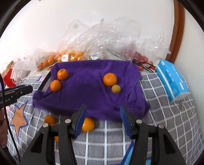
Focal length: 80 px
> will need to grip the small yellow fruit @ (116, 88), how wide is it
It measures about 0.027 m.
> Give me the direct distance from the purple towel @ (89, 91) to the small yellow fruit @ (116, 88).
The distance is about 0.080 m.
